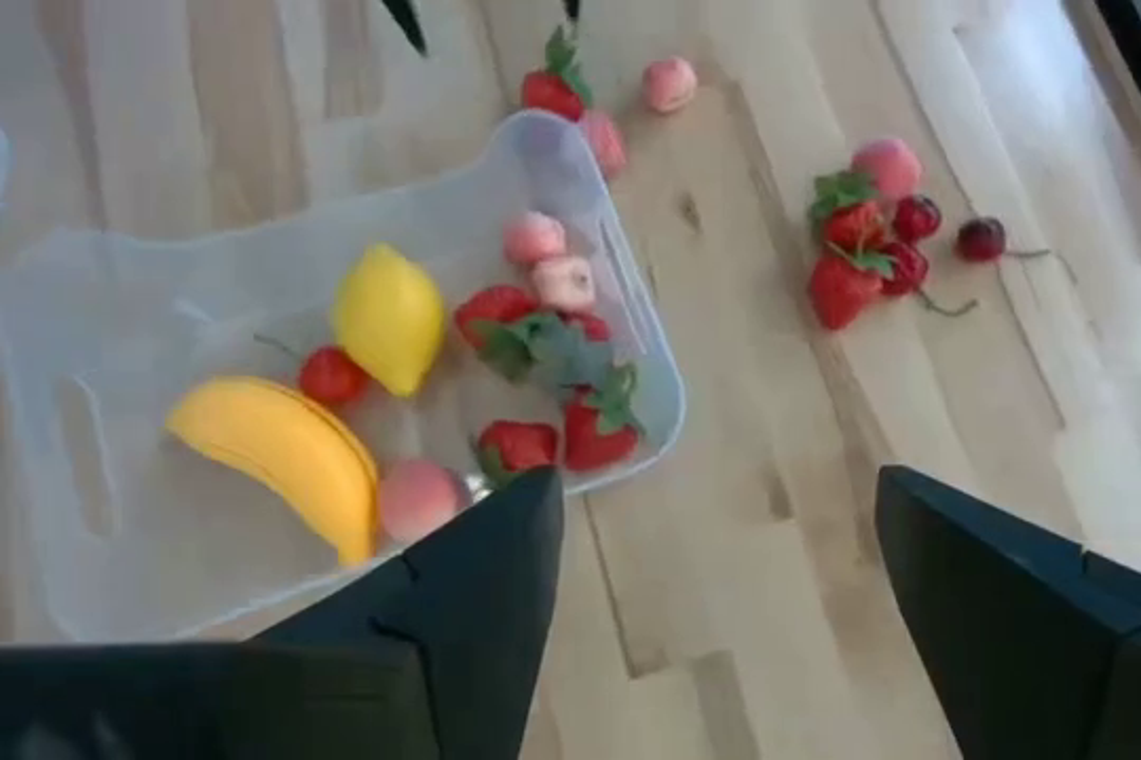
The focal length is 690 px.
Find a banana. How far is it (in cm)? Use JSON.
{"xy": [273, 452], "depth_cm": 25.5}
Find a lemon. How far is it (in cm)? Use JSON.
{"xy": [389, 315], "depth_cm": 26.7}
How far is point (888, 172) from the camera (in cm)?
32.9
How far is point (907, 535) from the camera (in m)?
0.099
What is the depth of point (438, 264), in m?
0.316
